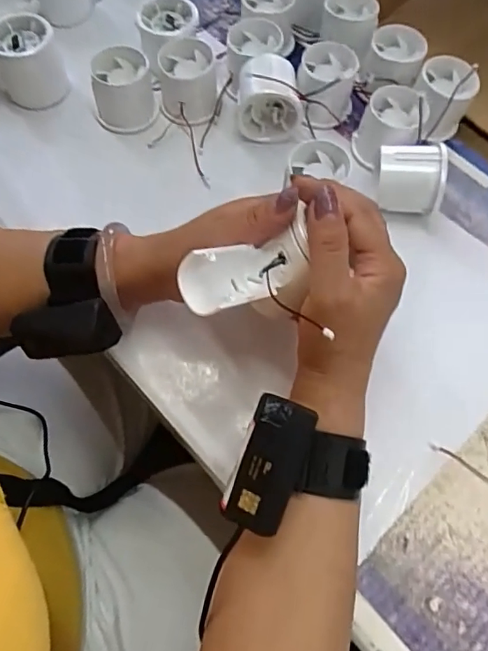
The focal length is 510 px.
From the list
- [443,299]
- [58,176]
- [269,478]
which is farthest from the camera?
[58,176]

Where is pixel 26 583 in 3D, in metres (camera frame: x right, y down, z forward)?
(-0.114, 0.136, 0.266)

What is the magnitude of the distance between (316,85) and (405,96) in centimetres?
7.7

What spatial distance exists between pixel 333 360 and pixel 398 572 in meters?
0.149

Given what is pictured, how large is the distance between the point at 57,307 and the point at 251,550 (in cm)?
19.7

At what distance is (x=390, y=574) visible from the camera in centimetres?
32.4

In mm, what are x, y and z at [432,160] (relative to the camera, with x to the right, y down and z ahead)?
(150, -132, 403)

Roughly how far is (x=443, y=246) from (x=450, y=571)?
0.245m

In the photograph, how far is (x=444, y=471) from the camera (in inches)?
13.83

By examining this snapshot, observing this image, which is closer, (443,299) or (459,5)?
(443,299)

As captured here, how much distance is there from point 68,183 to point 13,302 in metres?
0.156

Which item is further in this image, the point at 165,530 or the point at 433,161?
the point at 165,530

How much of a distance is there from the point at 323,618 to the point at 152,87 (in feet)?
1.483

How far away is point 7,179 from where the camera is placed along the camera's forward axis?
0.450m

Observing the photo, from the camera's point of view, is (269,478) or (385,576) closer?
(269,478)

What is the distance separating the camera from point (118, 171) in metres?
0.463

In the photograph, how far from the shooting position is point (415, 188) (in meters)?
0.411

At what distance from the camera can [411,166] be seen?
40.8cm

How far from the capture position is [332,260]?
0.271m

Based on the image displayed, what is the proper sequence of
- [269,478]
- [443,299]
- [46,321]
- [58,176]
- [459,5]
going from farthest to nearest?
[459,5] > [58,176] > [443,299] > [46,321] > [269,478]

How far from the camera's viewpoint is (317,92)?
0.442 m

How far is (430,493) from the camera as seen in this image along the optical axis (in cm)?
34.6

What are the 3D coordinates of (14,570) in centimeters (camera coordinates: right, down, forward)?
(-11.9, 12.7, 26.3)
